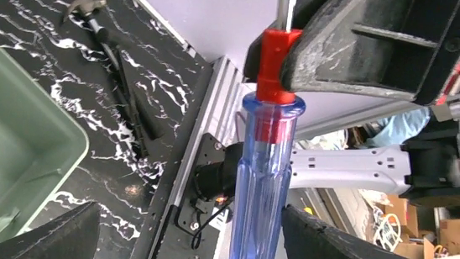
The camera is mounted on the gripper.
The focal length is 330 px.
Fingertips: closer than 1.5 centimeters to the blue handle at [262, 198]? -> no
